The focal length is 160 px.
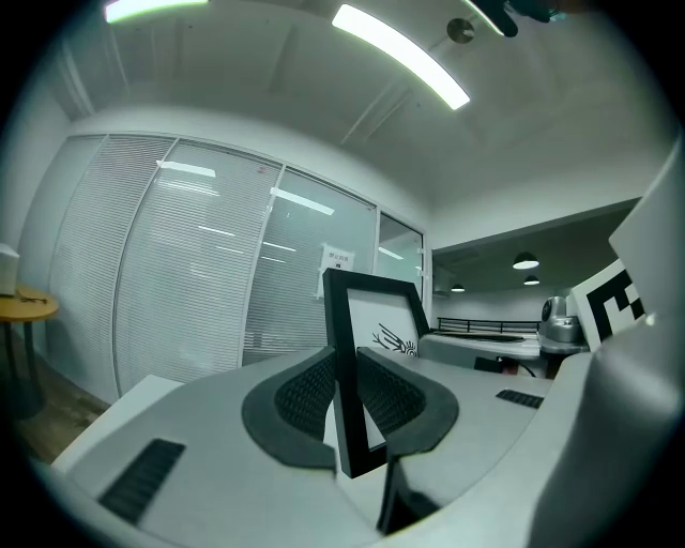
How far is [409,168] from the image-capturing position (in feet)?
7.680

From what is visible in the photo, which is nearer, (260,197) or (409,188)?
(260,197)

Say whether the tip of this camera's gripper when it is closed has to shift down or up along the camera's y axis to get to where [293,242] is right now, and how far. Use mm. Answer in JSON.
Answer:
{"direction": "up", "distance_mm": 292}

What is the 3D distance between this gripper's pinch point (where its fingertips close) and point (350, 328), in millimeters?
23

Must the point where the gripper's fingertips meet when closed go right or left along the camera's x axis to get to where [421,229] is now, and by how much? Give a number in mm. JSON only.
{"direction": "right", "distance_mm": 1152}

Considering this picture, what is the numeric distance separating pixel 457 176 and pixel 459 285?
4.804 meters

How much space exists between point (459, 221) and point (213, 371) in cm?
322.9

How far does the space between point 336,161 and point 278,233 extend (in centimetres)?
111.6

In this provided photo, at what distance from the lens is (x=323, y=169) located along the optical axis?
1.533m

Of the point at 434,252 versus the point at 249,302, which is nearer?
the point at 249,302

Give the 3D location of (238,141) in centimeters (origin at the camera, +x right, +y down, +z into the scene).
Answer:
(-98.6, -121.3, 111.0)

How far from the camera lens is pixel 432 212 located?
243.9 cm

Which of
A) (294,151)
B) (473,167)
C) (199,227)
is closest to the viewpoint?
(199,227)

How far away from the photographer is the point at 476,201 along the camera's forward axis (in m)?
1.810

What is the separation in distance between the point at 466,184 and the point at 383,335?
9.652 ft

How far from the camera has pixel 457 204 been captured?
2.070m

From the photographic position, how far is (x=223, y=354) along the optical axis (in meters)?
0.931

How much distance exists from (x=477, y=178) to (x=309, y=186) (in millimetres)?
2423

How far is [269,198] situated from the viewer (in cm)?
123.1

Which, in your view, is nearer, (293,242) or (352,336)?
(352,336)

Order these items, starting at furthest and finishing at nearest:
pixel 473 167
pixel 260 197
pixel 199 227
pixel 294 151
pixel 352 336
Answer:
pixel 473 167
pixel 294 151
pixel 260 197
pixel 199 227
pixel 352 336

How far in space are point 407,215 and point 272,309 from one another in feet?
6.718

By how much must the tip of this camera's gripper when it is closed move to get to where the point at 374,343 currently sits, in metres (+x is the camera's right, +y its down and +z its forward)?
(0.019, 0.011, 0.025)

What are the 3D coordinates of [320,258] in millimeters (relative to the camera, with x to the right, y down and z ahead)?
(-201, -110, 1405)

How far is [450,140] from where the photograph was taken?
183.6cm

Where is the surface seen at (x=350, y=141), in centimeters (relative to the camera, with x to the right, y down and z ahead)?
(9.2, -168.3, 177.3)

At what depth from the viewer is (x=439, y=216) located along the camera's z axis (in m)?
2.325
